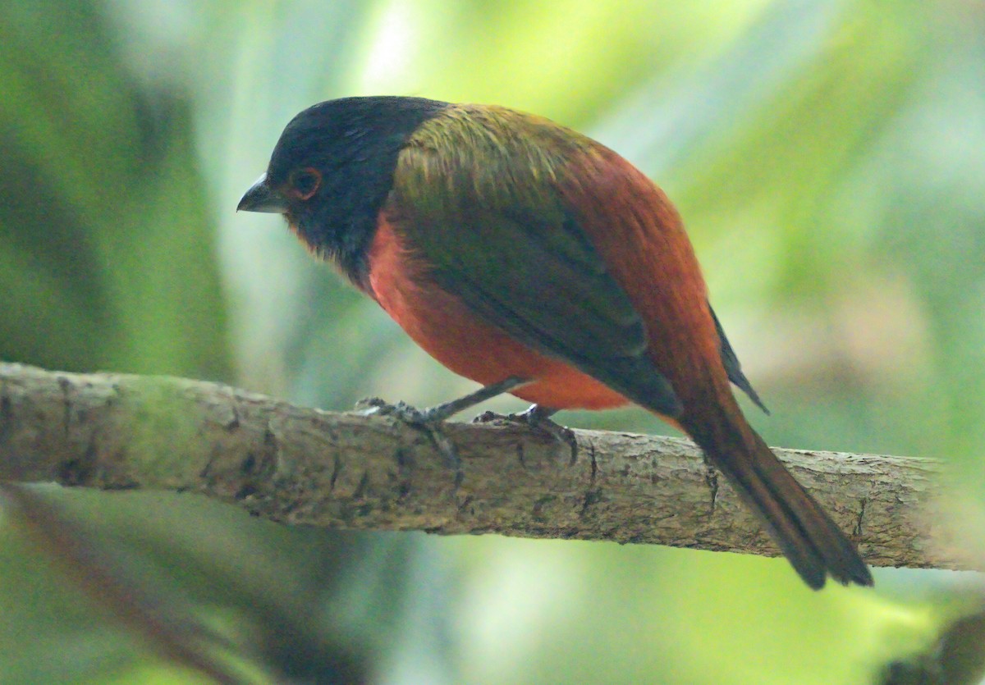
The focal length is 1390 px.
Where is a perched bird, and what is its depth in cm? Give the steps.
Position in the image: (533, 279)
Edges: (302, 111), (868, 574)
Apparent size = √((868 - 302)² + (574 - 111)²) = 731 px
True size ≈ 12.3 cm
Distance from the camera = focal length · true size / apparent size = 1390 · 12.3 / 731 = 23.4 cm
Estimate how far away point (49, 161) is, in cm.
17.9
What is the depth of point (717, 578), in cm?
27.0
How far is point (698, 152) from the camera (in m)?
0.264
